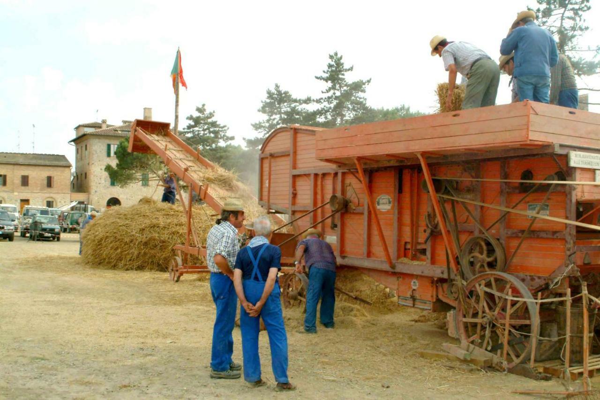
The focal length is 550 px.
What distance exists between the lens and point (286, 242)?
31.6 ft

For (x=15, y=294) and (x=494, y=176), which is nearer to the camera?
(x=494, y=176)

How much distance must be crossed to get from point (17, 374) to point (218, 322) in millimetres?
2017

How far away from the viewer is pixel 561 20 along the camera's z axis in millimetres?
22781

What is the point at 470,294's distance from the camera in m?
6.48

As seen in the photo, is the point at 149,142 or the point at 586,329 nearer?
the point at 586,329

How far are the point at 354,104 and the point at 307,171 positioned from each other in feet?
96.2

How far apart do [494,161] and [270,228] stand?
9.22ft

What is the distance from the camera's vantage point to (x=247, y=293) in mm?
5324

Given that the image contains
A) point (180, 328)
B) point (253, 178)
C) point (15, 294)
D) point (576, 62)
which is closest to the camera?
point (180, 328)

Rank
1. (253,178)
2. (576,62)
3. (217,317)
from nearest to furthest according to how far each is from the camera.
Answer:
(217,317) < (576,62) < (253,178)

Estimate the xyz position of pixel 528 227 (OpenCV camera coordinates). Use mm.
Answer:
(2475, 295, 6020)

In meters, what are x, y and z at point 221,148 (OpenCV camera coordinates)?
(-6.32, -4.14, 44.94)

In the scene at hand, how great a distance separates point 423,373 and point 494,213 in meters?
2.02

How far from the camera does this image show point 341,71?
38.2 m

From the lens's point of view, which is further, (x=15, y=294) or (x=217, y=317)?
(x=15, y=294)

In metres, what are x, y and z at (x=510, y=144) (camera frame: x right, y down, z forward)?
(2.03, -0.53, 5.36)

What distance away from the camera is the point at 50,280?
13047 millimetres

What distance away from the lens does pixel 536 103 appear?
527 cm

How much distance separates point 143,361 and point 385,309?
180 inches

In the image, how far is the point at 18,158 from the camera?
5966 centimetres

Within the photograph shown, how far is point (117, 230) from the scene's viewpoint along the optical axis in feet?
52.5

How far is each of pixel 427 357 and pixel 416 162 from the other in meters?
2.41
